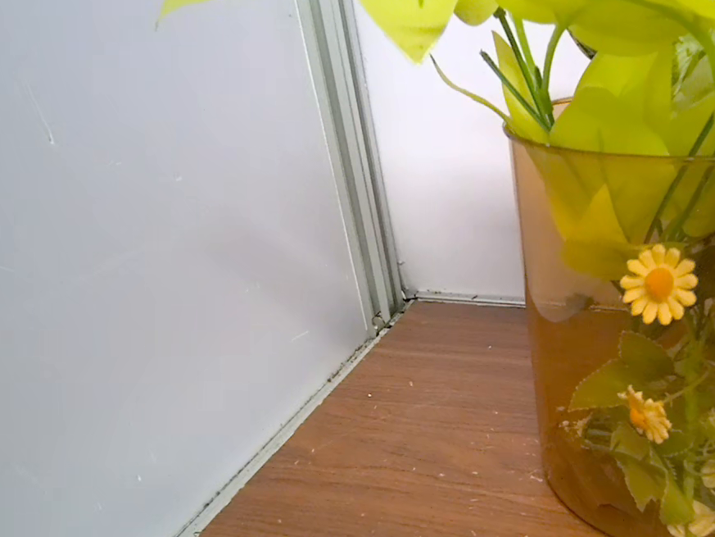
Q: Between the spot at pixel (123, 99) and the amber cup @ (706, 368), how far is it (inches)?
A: 13 in
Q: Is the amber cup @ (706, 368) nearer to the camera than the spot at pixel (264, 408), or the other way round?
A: the amber cup @ (706, 368)
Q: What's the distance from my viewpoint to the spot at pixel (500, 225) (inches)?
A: 19 in
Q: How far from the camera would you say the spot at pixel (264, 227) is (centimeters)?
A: 44 cm
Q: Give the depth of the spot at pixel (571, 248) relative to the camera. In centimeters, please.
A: 19 cm
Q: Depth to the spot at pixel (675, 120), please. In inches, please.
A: 6 in
